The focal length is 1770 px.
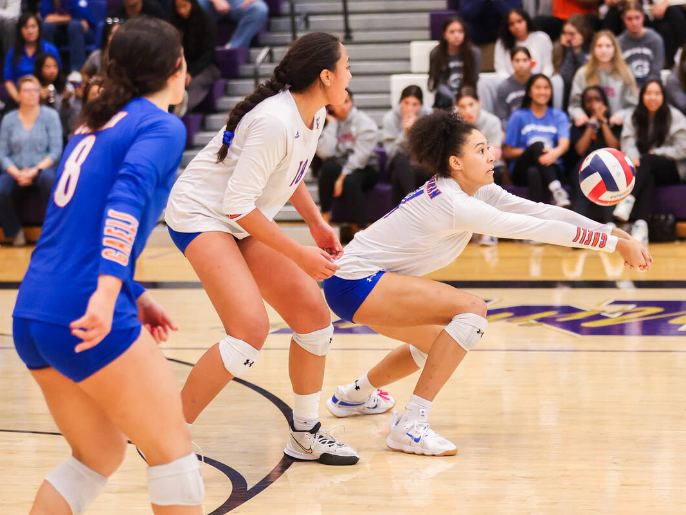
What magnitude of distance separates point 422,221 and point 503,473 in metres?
1.11

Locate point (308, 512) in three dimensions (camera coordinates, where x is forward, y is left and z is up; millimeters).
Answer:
(5644, 108, -809)

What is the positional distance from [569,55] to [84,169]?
14.5 m

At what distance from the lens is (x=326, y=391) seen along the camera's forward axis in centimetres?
827

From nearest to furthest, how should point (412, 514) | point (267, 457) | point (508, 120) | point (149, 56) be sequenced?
point (149, 56) → point (412, 514) → point (267, 457) → point (508, 120)

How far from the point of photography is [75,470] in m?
4.20

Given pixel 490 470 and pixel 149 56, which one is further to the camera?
pixel 490 470

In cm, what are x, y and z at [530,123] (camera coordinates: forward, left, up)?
(1677, -177, 127)

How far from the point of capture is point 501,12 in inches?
780

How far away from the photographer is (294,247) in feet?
18.4

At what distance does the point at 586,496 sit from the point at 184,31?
1457 centimetres

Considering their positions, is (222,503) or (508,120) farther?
(508,120)

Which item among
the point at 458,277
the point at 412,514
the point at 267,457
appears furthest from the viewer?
the point at 458,277

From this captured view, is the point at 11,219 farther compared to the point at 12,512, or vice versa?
the point at 11,219

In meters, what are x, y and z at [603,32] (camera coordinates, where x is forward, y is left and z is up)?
(17.04, -2.50, 2.16)

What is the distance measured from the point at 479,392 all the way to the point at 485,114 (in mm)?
8901

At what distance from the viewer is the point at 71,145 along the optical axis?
4.13 m

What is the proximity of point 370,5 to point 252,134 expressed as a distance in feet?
54.7

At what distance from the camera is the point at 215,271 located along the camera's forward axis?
5971 mm

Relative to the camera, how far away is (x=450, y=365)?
6.68m

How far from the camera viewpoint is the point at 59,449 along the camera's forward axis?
22.7ft

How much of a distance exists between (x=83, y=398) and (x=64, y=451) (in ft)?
9.31

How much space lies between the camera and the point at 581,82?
17.2 metres
